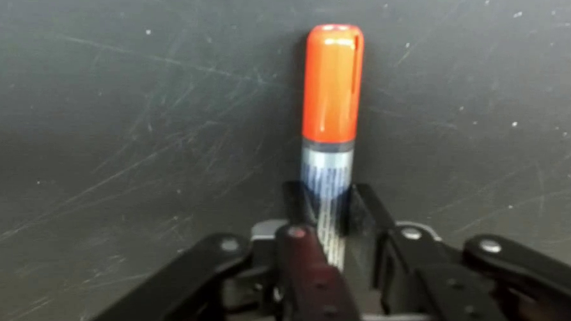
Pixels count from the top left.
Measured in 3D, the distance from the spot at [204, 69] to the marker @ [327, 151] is 5 centimeters.
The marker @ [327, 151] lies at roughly 16 centimeters from the camera.
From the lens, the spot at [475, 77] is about 17 centimeters away.
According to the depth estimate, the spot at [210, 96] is 17 centimeters from the camera.
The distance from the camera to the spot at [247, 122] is 17 centimeters.
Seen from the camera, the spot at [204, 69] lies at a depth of 16 centimeters.
